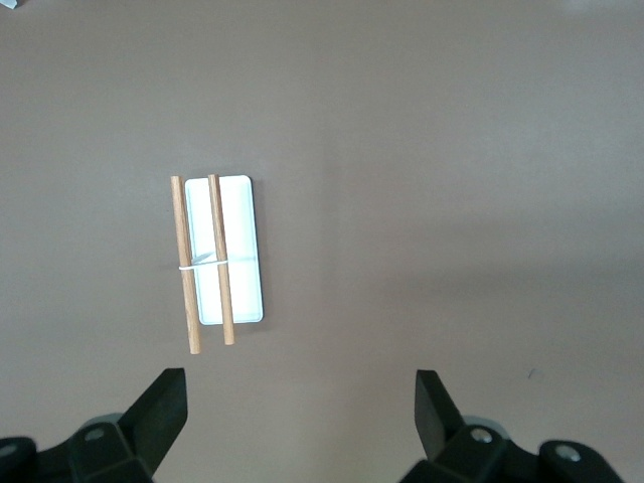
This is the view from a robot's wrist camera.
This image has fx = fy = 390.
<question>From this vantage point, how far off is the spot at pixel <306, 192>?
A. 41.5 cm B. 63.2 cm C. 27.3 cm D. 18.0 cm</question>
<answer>B.</answer>
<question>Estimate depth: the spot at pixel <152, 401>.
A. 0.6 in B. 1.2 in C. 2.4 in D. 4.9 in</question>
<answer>D.</answer>
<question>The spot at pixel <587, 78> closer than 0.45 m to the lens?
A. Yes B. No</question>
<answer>B.</answer>
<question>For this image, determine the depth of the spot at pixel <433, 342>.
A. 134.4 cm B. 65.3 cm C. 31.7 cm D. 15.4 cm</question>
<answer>B.</answer>
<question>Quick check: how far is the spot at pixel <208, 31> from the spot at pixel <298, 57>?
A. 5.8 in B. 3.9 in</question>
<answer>A.</answer>
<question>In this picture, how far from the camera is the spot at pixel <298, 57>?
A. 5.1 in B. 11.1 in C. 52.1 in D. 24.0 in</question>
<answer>D.</answer>
